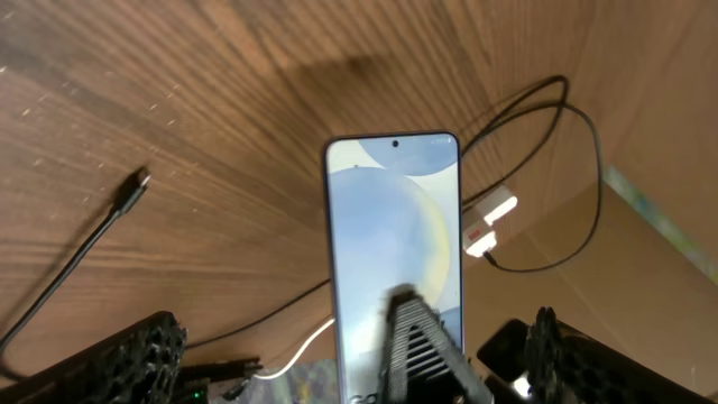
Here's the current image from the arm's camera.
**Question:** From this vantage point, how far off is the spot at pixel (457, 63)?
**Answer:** Roughly 0.266 m.

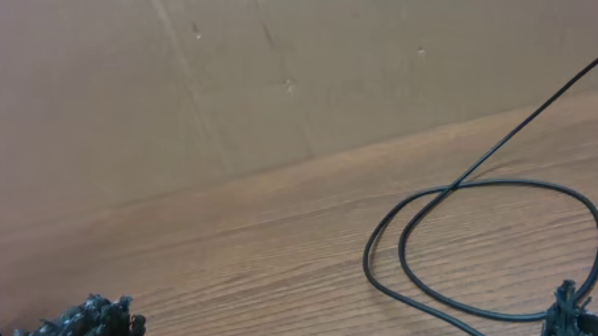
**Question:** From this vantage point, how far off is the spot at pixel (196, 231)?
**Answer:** Roughly 0.580 m.

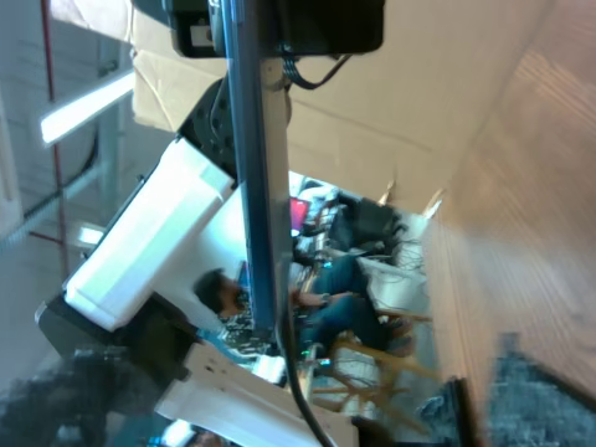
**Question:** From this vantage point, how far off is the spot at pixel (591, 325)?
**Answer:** Roughly 0.356 m.

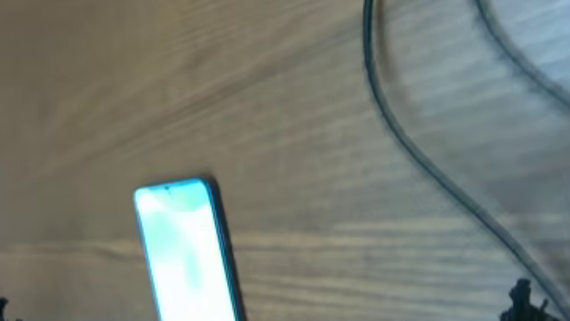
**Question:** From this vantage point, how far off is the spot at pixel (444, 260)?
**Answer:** Roughly 0.267 m.

